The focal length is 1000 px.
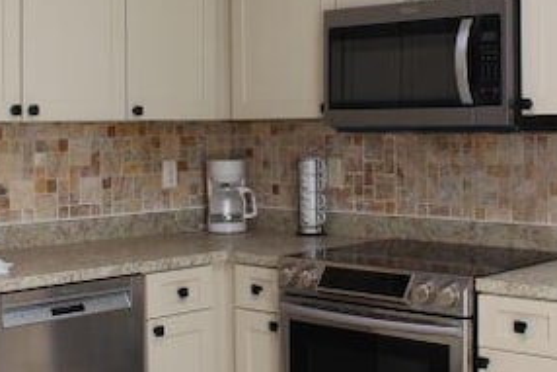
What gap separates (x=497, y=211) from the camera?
138 inches

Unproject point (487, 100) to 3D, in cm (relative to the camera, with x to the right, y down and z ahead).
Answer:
(65, -27, 306)

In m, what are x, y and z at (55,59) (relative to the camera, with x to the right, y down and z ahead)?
(-0.77, -0.44, 3.45)

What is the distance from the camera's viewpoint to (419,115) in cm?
324

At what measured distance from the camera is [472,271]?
2.91 meters

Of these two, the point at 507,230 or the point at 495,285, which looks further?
the point at 507,230

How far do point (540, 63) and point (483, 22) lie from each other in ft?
0.72

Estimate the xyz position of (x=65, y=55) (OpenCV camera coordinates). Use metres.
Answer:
(-0.74, -0.46, 3.49)

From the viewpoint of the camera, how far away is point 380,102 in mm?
3383

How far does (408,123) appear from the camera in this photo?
3282 mm

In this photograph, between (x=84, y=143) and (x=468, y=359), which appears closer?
(x=468, y=359)

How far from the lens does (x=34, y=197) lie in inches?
147

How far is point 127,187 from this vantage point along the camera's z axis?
405 centimetres

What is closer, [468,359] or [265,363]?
[468,359]

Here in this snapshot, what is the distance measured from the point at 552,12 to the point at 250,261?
4.41 ft

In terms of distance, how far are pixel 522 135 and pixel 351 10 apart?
2.42 ft

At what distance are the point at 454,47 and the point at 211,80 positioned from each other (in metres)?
1.19

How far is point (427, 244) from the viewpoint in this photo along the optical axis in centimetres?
357

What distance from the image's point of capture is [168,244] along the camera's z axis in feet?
12.4

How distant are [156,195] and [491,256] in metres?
1.51

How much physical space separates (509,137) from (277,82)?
916 mm
